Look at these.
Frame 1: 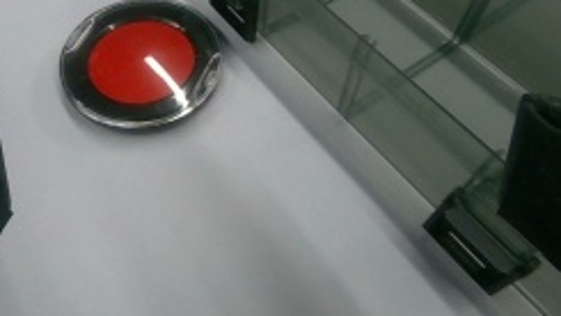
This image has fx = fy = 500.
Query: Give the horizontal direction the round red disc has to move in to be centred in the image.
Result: right
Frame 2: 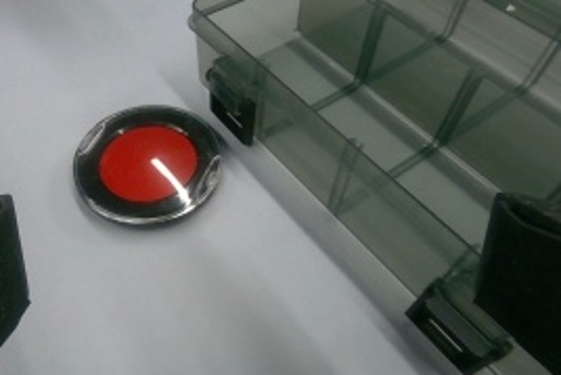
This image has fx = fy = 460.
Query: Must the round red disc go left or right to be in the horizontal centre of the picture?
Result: right
